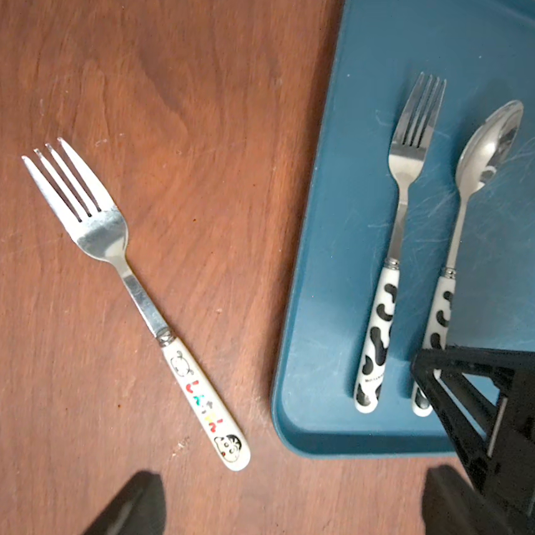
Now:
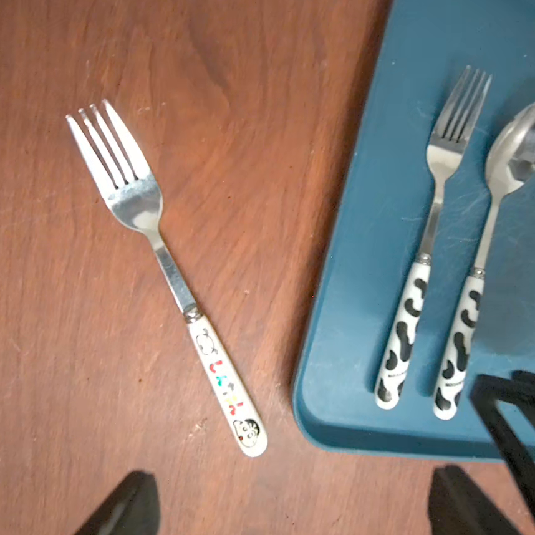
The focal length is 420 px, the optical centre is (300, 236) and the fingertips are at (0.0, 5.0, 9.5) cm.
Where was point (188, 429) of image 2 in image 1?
[171, 449]
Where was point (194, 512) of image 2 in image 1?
[184, 528]
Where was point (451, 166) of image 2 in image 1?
[413, 172]
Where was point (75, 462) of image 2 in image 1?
[60, 491]
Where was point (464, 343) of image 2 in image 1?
[440, 343]
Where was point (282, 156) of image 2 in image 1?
[245, 175]
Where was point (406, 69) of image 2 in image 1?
[362, 80]
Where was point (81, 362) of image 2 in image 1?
[59, 393]
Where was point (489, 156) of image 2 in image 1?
[460, 160]
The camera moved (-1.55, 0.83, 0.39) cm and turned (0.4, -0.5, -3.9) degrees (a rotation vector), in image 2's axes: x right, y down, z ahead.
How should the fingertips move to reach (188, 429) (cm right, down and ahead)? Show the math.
Same point in image 1: (171, 449)
Lens distortion: small
Without the rotation = (171, 449) rotated by (-0.4, 0.5, 3.9) degrees = (160, 443)
Shift in x = 160 - 188 = -28 px
Pixels from centre = 160 - 300 = -140 px
Depth = (focal length * move right - pixels from centre * move ahead) / shift = (420 * (-1.55) - (-140) * 0.39) / (-28) = (-651 - (-54.6)) / (-28) = -596.4 / (-28) = 21.3 cm
Right of the camera: about -5.7 cm
Down from the camera: about 9.2 cm
Offset = (right, down, depth) - fingertips = (-5.7, 9.2, 21.3) - (0.0, 5.0, 9.5) = (-5.7, 4.2, 11.8) cm
Would closing now pinch that exact spot? no
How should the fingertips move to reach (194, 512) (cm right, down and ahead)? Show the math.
Same point in image 1: (184, 528)
Lens distortion: small
Without the rotation = (184, 528) rotated by (-0.4, 0.5, 3.9) degrees = (168, 523)
Shift in x = 168 - 194 = -26 px
Pixels from centre = 168 - 300 = -132 px
Depth = (focal length * move right - pixels from centre * move ahead) / shift = (420 * (-1.55) - (-132) * 0.39) / (-26) = (-651 - (-51.48)) / (-26) = -599.52 / (-26) = 23.1 cm
Right of the camera: about -5.8 cm
Down from the camera: about 14.2 cm
Offset = (right, down, depth) - fingertips = (-5.8, 14.2, 23.1) - (0.0, 5.0, 9.5) = (-5.8, 9.2, 13.6) cm
Would closing now pinch that exact spot? no
